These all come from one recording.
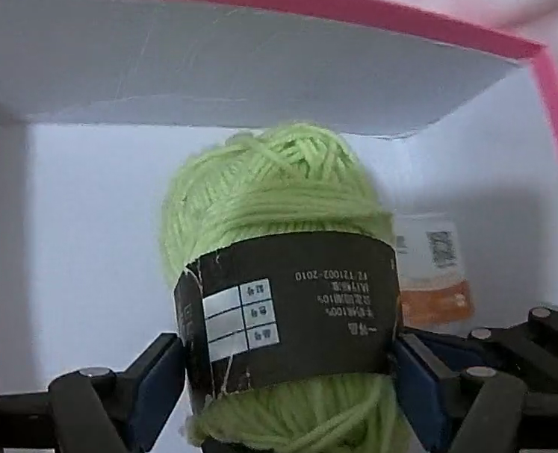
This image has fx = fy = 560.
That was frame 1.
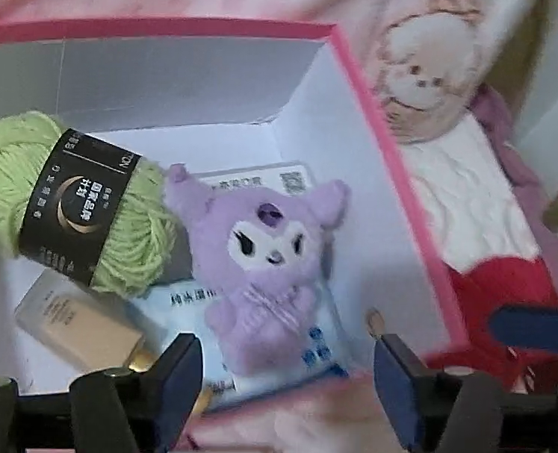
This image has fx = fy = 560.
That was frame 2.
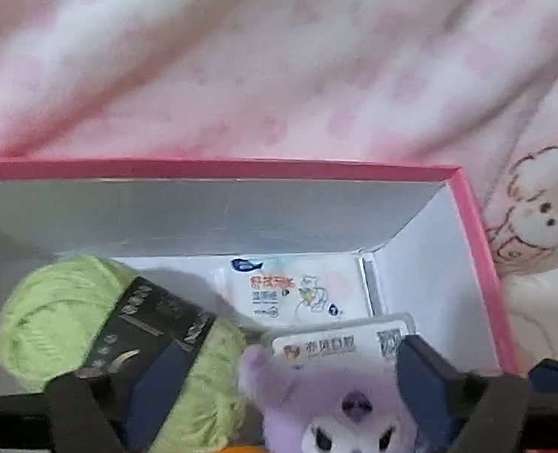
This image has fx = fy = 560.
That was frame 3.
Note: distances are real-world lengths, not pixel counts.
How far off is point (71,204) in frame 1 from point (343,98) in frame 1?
0.122 m
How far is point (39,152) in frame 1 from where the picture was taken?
0.215 m
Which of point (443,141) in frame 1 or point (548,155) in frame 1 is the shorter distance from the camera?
Point (548,155) in frame 1
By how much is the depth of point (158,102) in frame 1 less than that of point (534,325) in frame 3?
0.145 m
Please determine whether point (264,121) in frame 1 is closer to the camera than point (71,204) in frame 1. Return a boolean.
False
